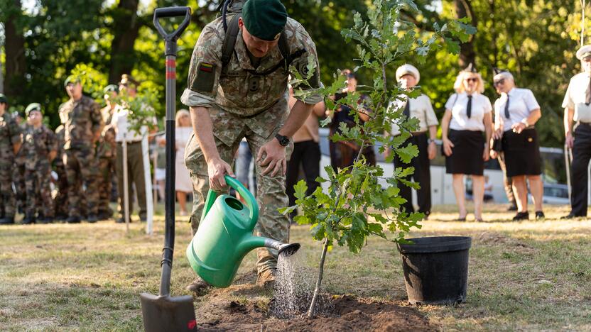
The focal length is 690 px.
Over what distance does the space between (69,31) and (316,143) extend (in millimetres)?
11311

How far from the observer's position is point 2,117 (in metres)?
11.7

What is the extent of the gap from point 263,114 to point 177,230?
4.41m

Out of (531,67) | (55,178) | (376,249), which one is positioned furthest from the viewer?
(531,67)

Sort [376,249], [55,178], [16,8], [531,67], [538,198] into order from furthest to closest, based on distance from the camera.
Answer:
[531,67] > [16,8] > [55,178] > [538,198] > [376,249]

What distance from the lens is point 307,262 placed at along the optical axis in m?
5.87

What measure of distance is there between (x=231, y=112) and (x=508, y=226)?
419 cm

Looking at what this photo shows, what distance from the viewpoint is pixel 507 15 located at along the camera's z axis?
2333cm

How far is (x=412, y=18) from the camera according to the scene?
63.5ft

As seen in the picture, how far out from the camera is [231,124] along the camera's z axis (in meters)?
4.73

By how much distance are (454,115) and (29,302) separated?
5961mm

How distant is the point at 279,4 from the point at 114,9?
727 inches

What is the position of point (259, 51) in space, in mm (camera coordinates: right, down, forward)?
(-213, -681, 4074)

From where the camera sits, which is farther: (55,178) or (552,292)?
(55,178)

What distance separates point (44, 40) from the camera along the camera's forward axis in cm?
2177

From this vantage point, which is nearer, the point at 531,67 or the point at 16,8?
the point at 16,8

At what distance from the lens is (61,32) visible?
17.9m

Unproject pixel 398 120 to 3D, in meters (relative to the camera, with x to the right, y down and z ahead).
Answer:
(0.58, -0.26, 3.88)

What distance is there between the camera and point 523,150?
8.69 metres

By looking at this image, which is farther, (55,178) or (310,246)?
(55,178)

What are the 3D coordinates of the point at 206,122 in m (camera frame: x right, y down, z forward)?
(-0.56, -0.27, 4.30)

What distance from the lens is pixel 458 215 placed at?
10039 mm

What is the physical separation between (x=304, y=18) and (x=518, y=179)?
1292cm
